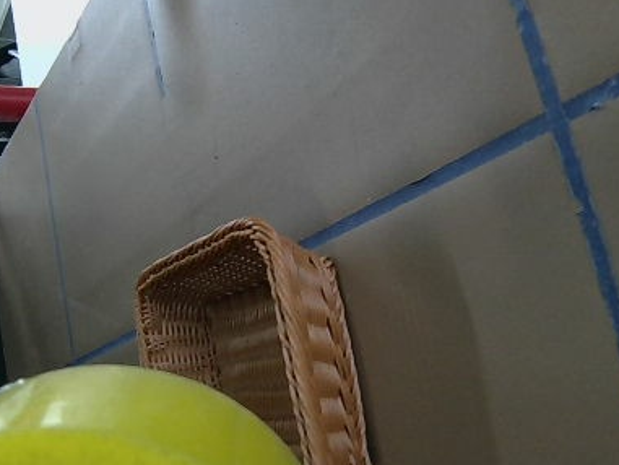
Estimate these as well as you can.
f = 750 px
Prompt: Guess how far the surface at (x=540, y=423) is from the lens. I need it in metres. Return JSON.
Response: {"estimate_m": 0.397}

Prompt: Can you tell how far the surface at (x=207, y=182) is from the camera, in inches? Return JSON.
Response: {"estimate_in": 26.7}

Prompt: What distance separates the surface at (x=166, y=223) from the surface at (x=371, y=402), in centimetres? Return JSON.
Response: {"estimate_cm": 33.4}

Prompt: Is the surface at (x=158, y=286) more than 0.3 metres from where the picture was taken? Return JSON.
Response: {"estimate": true}

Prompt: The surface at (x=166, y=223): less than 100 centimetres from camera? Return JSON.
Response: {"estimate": true}

